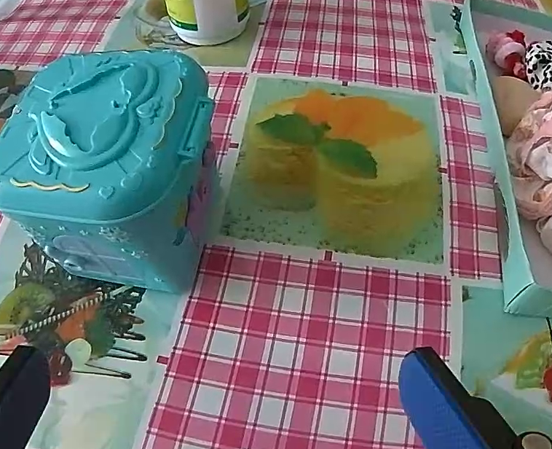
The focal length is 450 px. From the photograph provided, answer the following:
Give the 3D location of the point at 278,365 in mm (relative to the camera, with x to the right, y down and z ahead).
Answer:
(2, 61, 187)

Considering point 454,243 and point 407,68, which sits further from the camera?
point 407,68

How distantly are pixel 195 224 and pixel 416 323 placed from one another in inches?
4.30

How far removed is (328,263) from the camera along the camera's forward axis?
0.213m

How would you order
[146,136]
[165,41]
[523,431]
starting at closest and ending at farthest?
1. [146,136]
2. [523,431]
3. [165,41]

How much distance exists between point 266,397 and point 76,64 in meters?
0.163

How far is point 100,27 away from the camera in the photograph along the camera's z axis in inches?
12.49

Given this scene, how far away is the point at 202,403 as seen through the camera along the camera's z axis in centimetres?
17.6

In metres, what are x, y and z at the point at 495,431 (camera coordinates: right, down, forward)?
(0.045, 0.040, 0.074)

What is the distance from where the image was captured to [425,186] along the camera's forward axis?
23.3 centimetres

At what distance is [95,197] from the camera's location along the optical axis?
132mm

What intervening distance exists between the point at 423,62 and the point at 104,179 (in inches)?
9.48

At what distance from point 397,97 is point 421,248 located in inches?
4.10

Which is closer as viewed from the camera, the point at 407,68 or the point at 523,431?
the point at 523,431

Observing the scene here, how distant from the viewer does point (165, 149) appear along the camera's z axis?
0.142m

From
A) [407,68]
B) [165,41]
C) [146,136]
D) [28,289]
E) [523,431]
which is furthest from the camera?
[165,41]

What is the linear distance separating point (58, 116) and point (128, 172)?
0.043 meters

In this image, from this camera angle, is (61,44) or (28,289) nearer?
(28,289)

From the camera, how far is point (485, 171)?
0.237 metres

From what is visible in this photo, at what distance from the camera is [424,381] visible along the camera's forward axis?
0.100m

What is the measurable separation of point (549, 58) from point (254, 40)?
20.4cm

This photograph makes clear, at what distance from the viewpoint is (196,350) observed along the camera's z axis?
0.625 feet

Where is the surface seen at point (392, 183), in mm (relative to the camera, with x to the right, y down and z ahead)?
(63, -22, 234)
